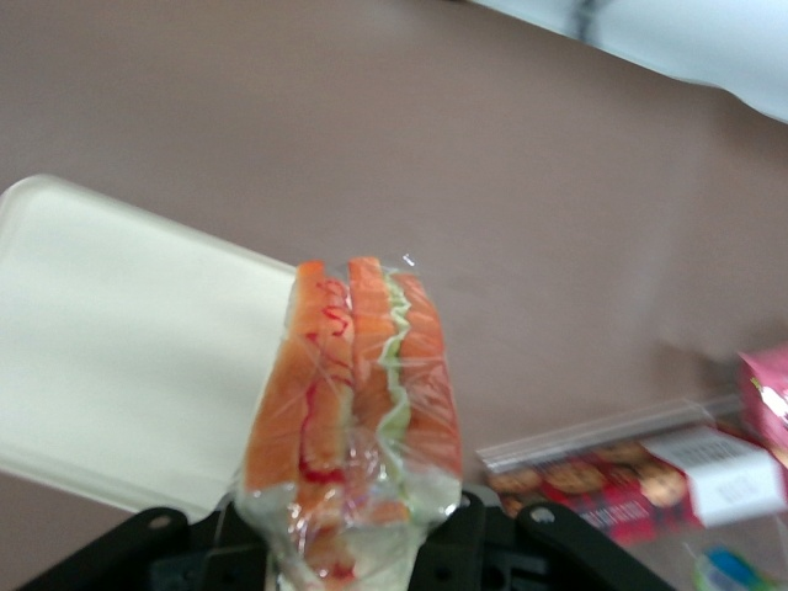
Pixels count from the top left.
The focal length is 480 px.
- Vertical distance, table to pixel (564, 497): 98 mm.
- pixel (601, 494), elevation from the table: 106 mm.
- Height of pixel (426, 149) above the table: 0 mm.
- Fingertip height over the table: 318 mm.
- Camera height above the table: 476 mm.
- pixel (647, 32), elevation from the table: 32 mm.
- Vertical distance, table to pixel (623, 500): 112 mm.
